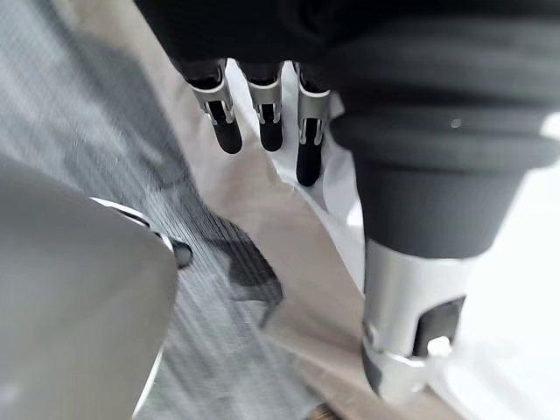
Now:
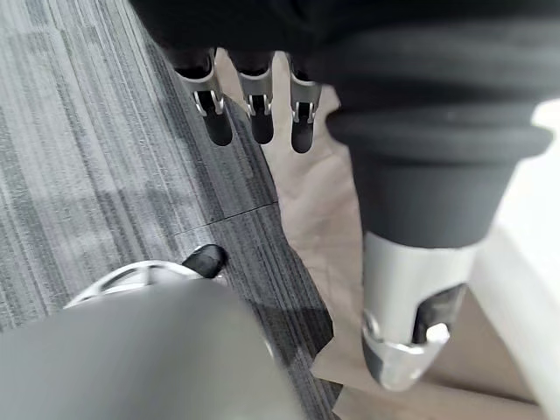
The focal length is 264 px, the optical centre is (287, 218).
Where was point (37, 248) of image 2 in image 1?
out of view
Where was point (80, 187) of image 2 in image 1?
out of view
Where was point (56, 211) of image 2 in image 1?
out of view
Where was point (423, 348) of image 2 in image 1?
on the gripper
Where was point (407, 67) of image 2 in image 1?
on the gripper
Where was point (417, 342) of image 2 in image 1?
on the gripper
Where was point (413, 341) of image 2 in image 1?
on the gripper
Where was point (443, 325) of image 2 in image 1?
on the gripper
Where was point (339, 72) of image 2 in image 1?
on the gripper
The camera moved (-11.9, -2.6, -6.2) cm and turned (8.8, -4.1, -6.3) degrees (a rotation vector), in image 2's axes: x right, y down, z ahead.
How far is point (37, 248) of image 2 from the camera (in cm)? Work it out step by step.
Match in image 1: out of view, so can't triangulate
Depth ≈ 51.5 cm
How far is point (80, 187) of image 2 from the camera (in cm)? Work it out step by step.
Match in image 1: out of view, so can't triangulate
Depth ≈ 55.3 cm
